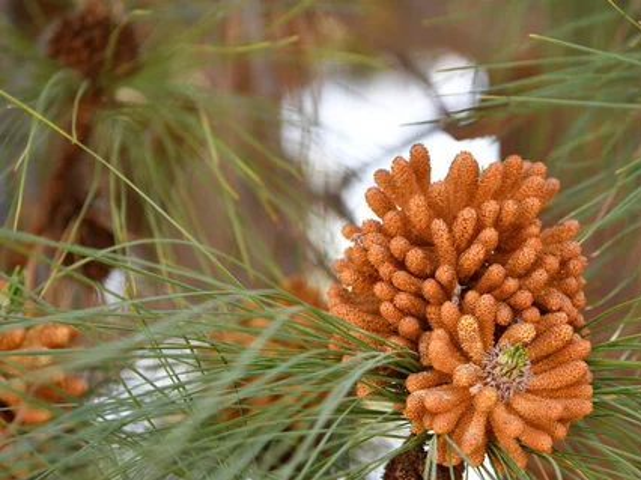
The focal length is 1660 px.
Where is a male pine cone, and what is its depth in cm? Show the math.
Position in the image: (473, 298)
Edge pixels: (413, 148), (536, 449)
Size in the image = √((536 - 413)² + (449 - 148)²) = 325 px
Real size ≈ 10.0 cm
Depth = focal length × real size / size in the image = 1660 × 10.0 / 325 = 51.1 cm
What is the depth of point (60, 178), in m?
0.717
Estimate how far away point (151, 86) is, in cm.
71.4
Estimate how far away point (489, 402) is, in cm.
48.9
